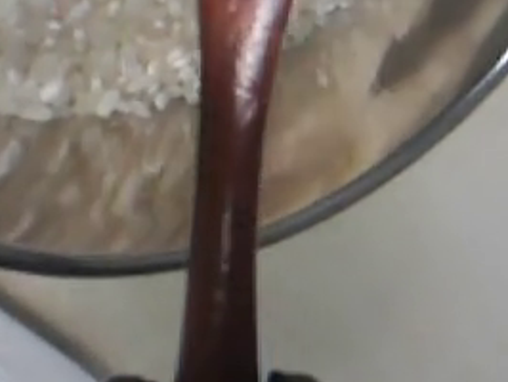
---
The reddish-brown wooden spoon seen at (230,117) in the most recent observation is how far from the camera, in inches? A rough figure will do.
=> 4 inches
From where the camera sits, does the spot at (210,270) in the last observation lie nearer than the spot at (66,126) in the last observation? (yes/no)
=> Yes
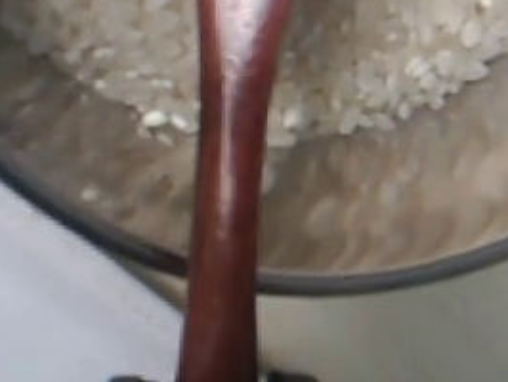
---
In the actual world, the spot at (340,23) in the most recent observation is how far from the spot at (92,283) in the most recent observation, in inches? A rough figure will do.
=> 3 inches
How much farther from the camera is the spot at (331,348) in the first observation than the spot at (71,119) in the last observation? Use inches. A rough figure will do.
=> 6 inches
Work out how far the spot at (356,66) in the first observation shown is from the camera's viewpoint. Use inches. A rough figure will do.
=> 6 inches
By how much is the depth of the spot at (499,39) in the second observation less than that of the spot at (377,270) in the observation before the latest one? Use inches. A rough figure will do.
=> 5 inches
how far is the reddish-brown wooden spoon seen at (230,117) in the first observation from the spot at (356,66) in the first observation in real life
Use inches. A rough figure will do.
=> 2 inches
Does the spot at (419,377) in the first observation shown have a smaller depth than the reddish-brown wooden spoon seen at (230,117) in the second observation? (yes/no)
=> No
